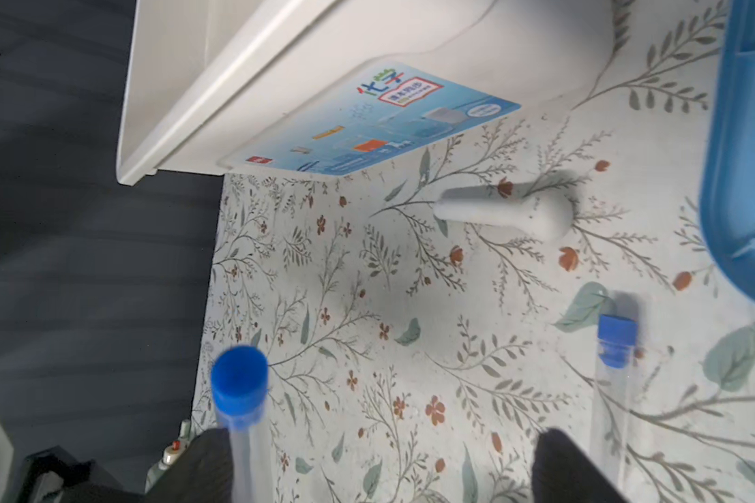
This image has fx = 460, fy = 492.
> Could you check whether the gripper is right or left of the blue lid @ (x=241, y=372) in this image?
Right
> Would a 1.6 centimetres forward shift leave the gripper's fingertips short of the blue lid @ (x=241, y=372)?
Yep
